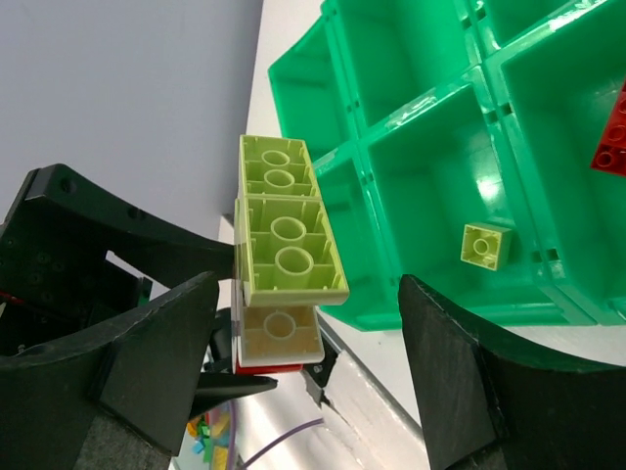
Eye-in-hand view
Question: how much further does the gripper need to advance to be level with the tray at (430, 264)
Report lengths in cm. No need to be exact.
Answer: 11 cm in the pointing direction.

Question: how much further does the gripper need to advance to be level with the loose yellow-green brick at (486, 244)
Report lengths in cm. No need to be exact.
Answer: 11 cm in the pointing direction.

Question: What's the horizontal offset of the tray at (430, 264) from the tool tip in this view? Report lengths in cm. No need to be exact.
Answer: 10 cm to the right.

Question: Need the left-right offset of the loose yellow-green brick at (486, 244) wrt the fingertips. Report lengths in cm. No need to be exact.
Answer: That's 14 cm to the right.

